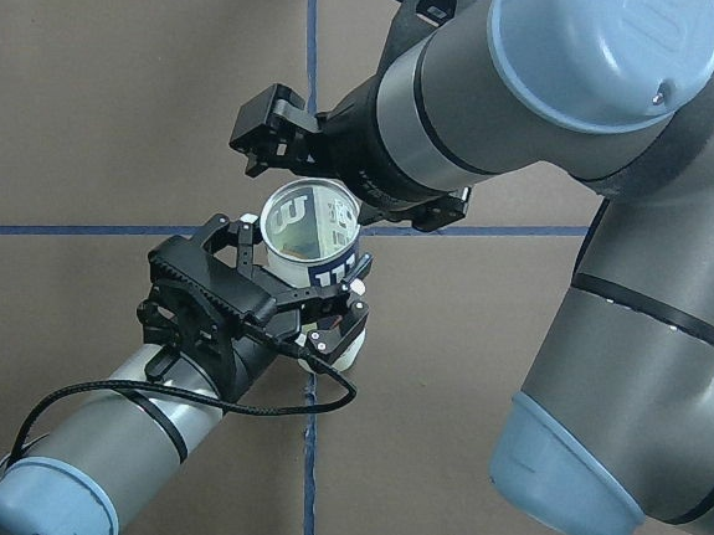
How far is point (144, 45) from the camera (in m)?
0.98
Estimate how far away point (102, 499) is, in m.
0.52
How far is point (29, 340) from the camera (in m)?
0.85
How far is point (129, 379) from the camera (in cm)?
55.9
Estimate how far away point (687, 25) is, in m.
0.32
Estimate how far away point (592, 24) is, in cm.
30.2
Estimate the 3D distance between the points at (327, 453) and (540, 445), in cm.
44.4
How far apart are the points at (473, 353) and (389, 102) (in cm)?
46.3
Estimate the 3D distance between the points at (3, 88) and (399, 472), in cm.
59.8
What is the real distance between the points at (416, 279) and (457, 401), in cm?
13.3
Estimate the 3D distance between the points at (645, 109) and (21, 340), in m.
0.69
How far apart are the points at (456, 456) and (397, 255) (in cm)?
21.4
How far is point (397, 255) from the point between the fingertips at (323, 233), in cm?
20.7
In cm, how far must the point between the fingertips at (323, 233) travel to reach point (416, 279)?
20.8
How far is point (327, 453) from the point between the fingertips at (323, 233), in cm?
22.7
